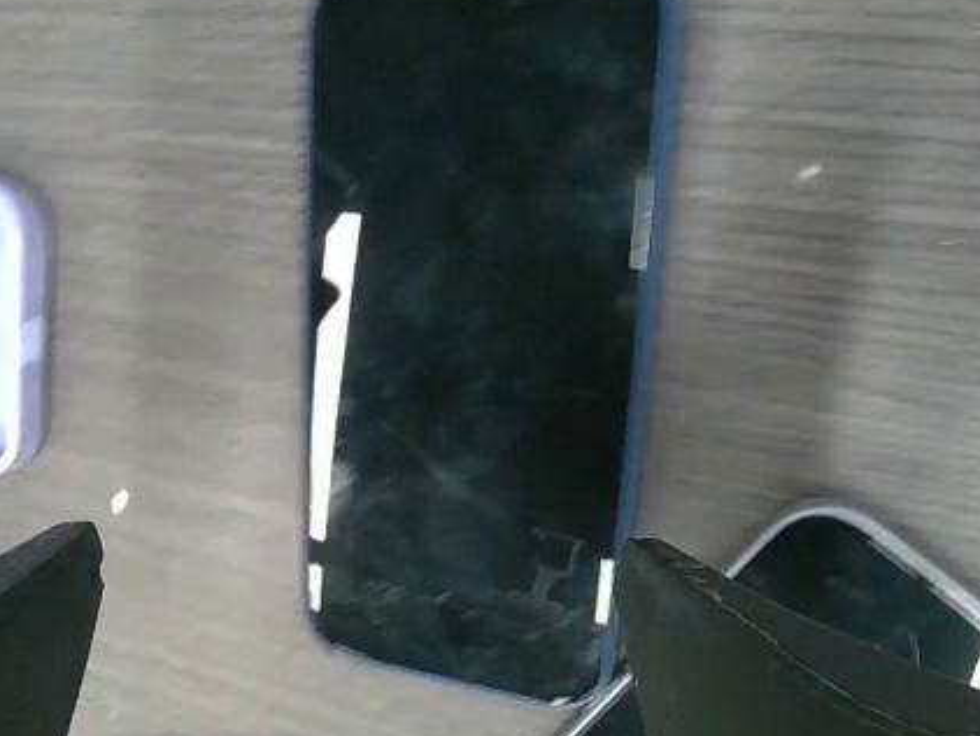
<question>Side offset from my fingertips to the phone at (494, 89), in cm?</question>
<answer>2.5 centimeters to the right.</answer>
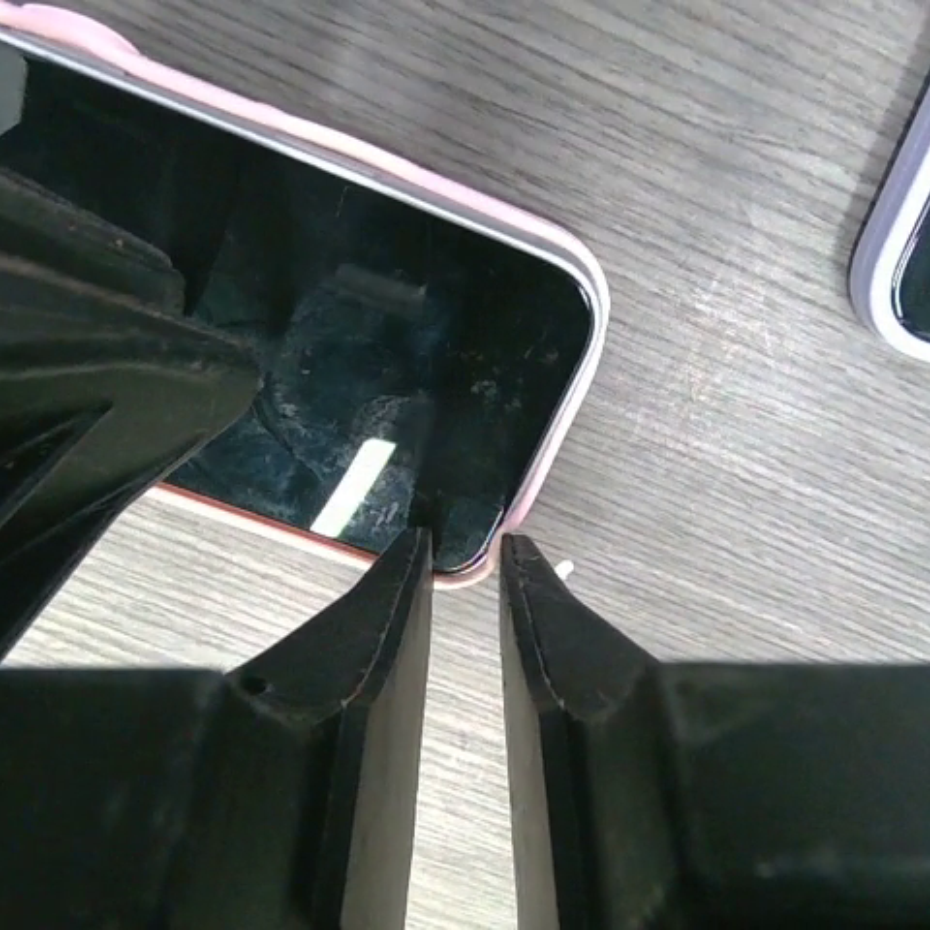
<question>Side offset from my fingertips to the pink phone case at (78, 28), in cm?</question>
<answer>5.8 centimeters to the left.</answer>
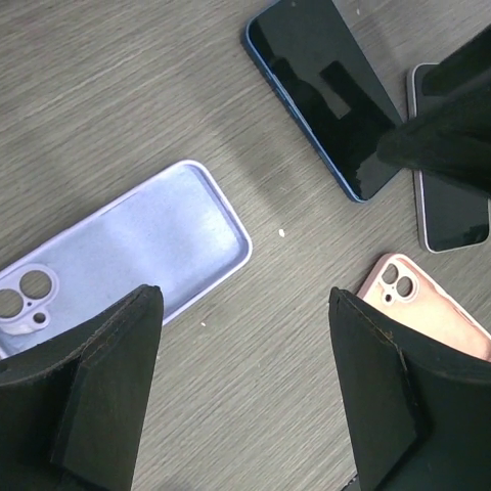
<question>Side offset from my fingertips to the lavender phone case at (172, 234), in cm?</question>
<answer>4.6 centimeters to the left.</answer>
